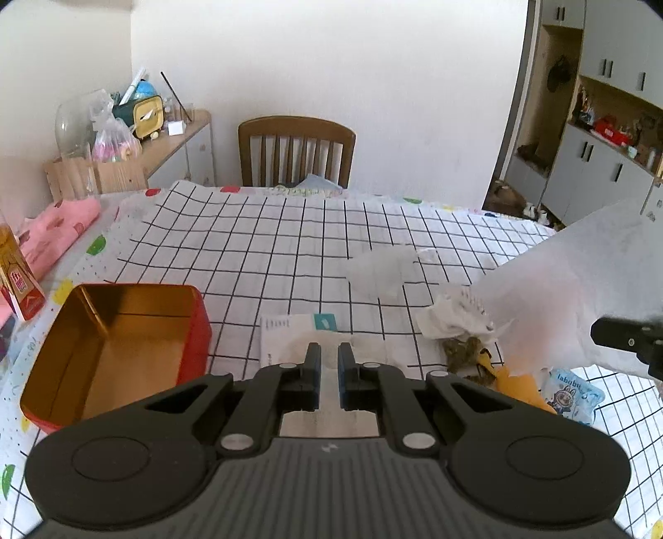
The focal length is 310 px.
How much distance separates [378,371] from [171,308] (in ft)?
1.009

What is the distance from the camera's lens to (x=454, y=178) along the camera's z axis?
131.7cm

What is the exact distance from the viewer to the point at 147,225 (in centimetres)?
47.7

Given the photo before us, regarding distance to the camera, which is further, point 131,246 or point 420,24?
point 420,24

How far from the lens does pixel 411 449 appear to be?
56mm

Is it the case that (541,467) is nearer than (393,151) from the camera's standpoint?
Yes

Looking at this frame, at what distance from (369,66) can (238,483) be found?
4.185 feet

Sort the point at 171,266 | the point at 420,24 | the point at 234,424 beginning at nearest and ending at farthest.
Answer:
the point at 234,424
the point at 171,266
the point at 420,24

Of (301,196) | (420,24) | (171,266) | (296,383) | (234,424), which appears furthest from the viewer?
(420,24)

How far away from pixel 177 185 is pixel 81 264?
0.818 feet

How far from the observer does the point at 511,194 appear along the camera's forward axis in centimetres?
255.8

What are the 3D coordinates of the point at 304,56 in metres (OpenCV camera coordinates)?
(-0.092, -0.825, 0.949)

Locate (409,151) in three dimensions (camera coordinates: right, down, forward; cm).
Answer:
(34.5, -53.4, 123.0)

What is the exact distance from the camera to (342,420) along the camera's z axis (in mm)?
277

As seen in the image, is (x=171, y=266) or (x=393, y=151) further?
(x=393, y=151)

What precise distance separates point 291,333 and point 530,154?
3.131 m

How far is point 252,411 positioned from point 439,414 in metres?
0.051

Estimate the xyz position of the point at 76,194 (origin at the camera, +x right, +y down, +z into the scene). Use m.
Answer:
(-0.641, -0.207, 0.572)

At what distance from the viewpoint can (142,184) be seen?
619 millimetres

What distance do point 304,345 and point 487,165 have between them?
137.0 centimetres

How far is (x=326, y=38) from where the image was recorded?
907 millimetres

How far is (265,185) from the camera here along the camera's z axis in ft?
4.060

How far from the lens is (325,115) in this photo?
3.662ft
